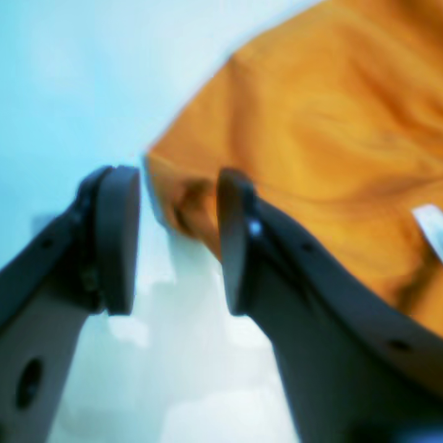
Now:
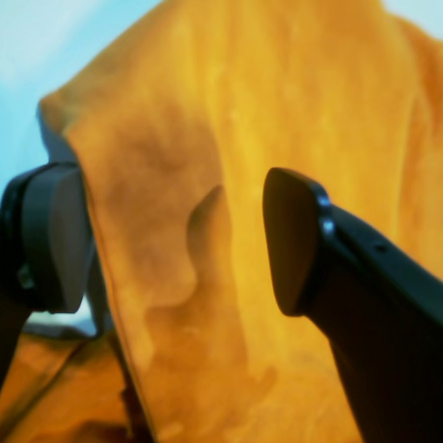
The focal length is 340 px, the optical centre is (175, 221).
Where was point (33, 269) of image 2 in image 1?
on the gripper
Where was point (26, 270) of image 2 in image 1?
on the gripper
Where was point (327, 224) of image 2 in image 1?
on the gripper
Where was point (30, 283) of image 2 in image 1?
on the gripper
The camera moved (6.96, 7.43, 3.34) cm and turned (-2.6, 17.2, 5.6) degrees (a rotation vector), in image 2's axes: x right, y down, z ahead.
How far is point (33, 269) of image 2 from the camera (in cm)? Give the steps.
In image 1: it moves with the camera, so can't triangulate
Depth by eye ≈ 7.8 cm
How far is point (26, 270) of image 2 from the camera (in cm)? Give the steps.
In image 1: it moves with the camera, so can't triangulate
Depth by eye ≈ 7.9 cm
